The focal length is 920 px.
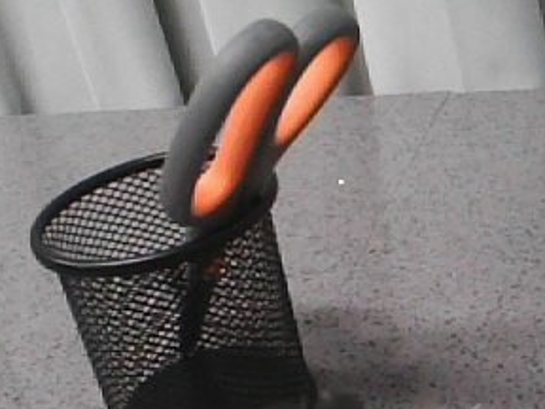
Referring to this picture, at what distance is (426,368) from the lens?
1.210 ft

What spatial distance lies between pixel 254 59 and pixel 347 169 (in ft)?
1.038

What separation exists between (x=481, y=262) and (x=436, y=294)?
0.106ft

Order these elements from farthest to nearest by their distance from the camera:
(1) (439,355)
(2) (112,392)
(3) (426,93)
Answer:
(3) (426,93), (1) (439,355), (2) (112,392)

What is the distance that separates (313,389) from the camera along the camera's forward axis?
365 mm

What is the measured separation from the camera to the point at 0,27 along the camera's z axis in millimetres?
798

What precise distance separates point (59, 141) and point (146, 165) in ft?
1.168

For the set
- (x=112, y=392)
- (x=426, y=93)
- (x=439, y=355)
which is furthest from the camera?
(x=426, y=93)

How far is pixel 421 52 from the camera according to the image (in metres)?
0.649

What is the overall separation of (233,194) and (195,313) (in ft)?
0.145

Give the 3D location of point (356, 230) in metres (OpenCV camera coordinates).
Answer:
(0.044, 0.013, 0.485)

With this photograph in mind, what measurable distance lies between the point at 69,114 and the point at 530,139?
1.273ft

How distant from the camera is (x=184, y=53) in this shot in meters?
0.747

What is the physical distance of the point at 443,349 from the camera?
37.7 centimetres

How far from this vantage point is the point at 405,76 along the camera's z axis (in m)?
0.665

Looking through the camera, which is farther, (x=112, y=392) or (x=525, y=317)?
(x=525, y=317)

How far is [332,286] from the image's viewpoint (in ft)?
1.442

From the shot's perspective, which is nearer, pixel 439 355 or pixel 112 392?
pixel 112 392

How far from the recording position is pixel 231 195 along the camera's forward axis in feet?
0.947

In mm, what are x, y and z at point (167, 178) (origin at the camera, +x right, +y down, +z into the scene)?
(-29, -7, 262)

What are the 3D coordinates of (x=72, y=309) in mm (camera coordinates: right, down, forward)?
(-68, 36, 319)

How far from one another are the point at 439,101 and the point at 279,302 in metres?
0.325
